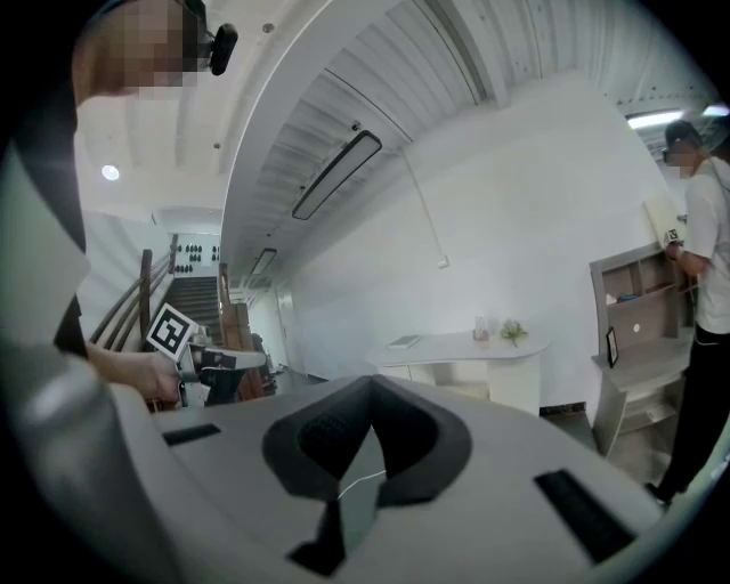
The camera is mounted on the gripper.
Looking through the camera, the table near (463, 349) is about 89 cm away.
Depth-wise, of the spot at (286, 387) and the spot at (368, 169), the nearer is the spot at (368, 169).
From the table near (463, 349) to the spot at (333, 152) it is 204 cm.
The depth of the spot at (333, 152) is 145 cm.
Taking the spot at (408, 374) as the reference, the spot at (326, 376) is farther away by 173 cm.
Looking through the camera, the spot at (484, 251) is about 113 cm away.
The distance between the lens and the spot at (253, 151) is 99 cm.
